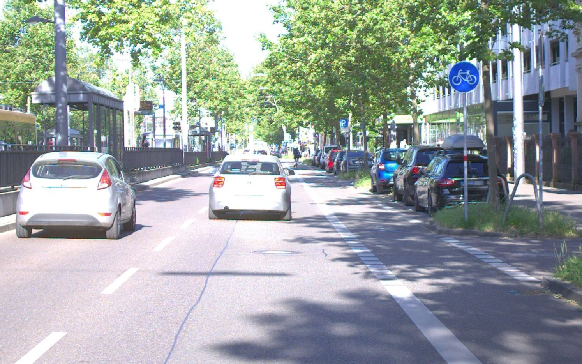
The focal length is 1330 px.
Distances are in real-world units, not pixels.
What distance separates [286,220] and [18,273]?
37.5 ft

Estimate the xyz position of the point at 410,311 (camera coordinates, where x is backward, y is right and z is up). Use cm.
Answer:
(-1267, 113, -123)

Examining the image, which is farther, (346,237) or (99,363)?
(346,237)

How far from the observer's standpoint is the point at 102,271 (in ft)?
52.5

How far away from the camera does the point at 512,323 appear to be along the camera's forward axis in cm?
1207

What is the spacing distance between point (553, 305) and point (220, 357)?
4793 mm

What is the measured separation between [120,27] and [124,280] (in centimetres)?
4366

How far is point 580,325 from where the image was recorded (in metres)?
11.9

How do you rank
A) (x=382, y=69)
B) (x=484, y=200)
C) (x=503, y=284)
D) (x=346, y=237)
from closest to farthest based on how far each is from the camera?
(x=503, y=284)
(x=346, y=237)
(x=484, y=200)
(x=382, y=69)

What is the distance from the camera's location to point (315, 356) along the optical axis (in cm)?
994

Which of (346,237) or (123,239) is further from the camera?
(346,237)

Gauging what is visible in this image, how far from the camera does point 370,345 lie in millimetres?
10517

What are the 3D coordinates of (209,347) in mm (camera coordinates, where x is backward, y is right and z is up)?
(-10372, -631, -1279)

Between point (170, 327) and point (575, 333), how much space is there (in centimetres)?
346

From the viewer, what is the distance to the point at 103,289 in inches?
553

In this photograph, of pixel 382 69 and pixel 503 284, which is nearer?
pixel 503 284

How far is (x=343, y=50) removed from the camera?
44.3m

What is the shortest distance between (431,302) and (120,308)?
10.3ft

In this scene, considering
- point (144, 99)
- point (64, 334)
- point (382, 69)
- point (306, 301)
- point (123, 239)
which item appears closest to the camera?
point (64, 334)

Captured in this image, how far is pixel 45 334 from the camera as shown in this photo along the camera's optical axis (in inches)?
424

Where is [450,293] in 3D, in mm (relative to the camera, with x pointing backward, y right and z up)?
(-14468, 1728, -1195)

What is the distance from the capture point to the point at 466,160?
2982 cm

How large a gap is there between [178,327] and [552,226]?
45.8 ft
